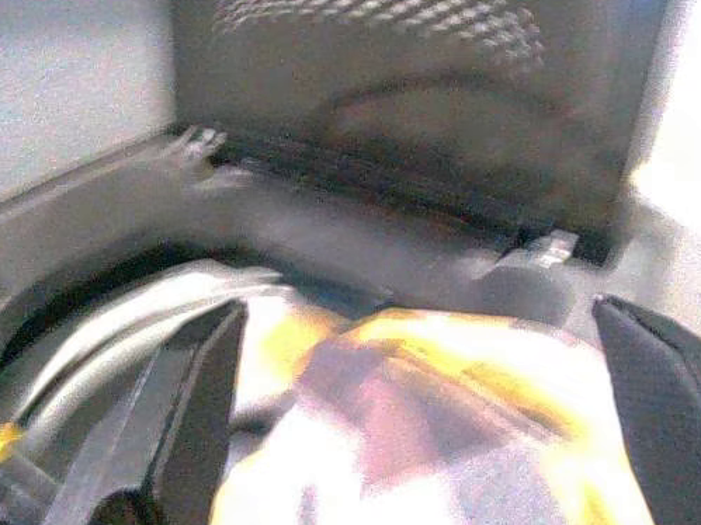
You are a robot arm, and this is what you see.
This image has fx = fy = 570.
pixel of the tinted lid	(x=388, y=68)
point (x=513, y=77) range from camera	380 mm
